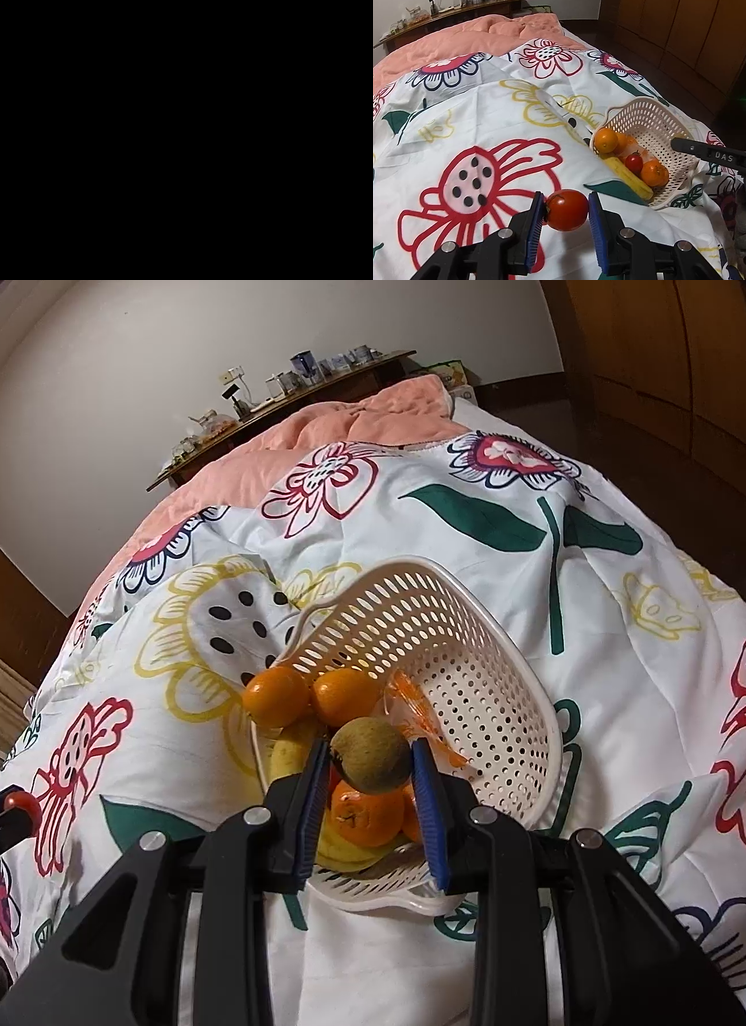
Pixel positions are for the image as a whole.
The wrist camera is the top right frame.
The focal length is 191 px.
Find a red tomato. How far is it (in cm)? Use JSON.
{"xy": [567, 210], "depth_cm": 11.5}
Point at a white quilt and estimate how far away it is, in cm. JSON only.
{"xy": [474, 120], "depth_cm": 24.2}
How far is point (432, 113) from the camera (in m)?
0.257
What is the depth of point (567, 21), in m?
2.672
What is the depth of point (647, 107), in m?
0.326
